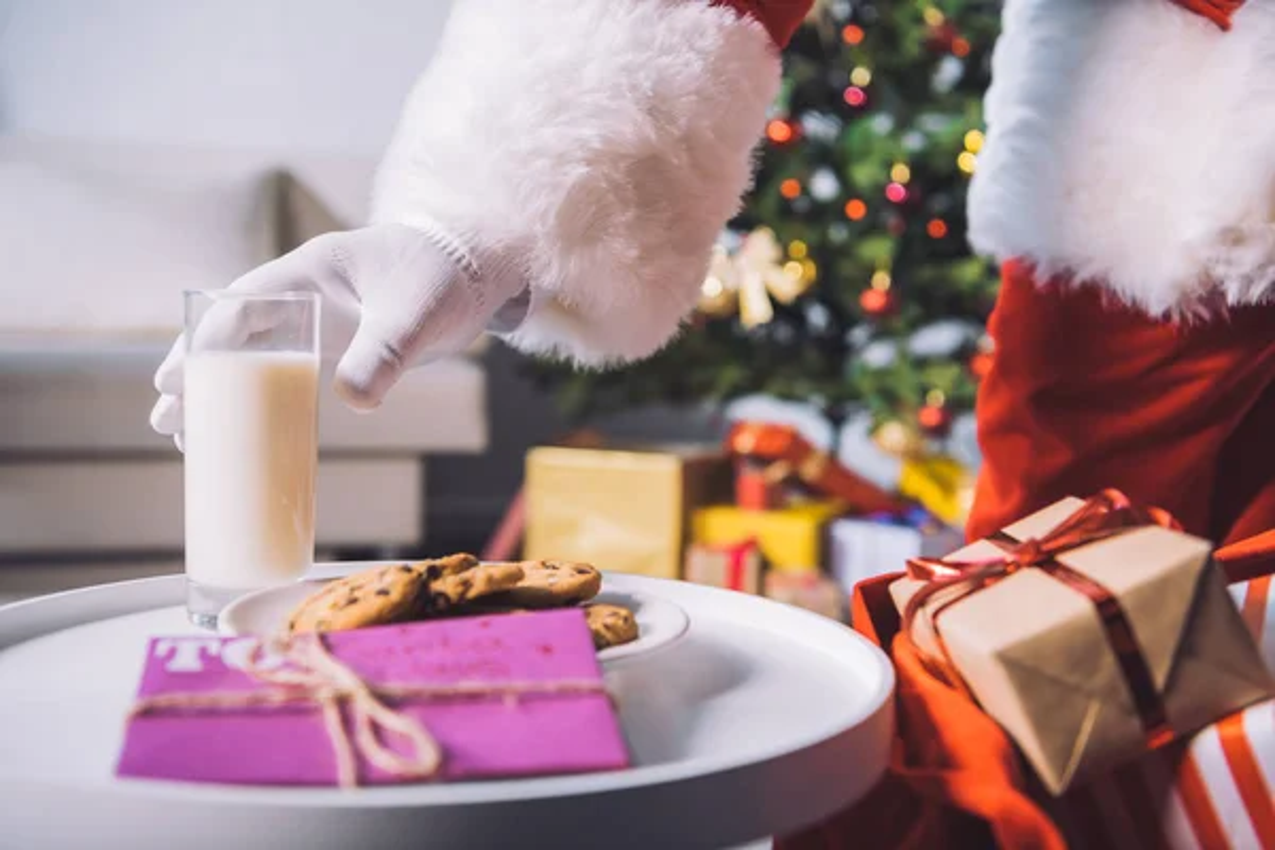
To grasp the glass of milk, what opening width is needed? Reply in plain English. roughly 5.4cm
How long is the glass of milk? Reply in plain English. Estimated 13.5cm.
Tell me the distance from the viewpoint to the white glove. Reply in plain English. Roughly 70.5cm.
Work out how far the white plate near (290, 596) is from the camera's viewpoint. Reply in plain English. Looks like 62.6cm.
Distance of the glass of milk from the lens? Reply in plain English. It's roughly 67.6cm from the lens.
